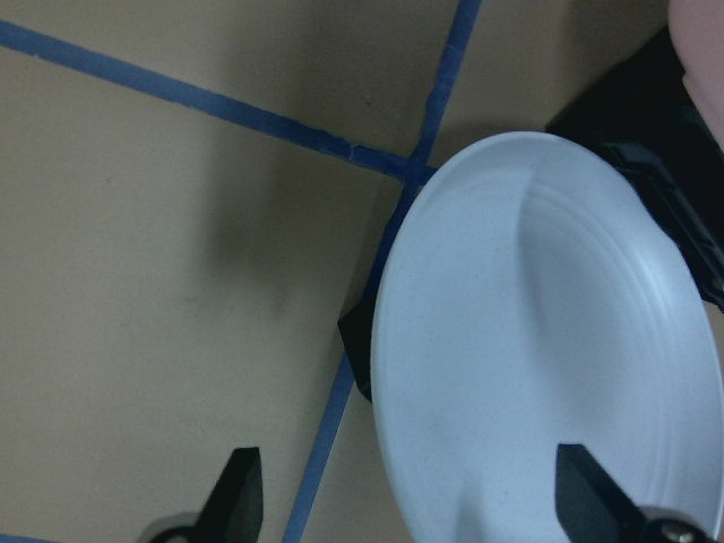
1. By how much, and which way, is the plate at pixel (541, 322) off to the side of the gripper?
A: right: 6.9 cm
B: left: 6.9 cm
A
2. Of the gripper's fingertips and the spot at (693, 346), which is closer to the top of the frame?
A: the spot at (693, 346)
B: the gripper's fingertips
A
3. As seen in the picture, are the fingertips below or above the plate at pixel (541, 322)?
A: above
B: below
B
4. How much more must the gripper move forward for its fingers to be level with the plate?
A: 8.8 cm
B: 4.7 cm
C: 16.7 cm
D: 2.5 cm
A
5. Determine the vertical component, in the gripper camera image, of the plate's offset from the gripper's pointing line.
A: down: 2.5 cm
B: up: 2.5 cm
B
